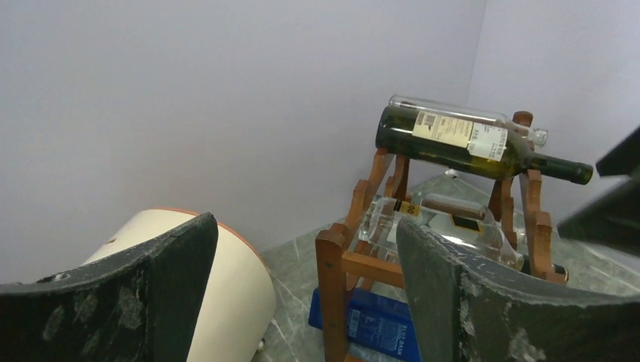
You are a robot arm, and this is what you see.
If this photo were mirrored left to right, would the wine bottle at pixel [476, 234] end up on the right half?
No
Reading the photo right to left like a line of Arabic text, do you come to the wine bottle at pixel [476, 234] before or after the photo's centre?
Before
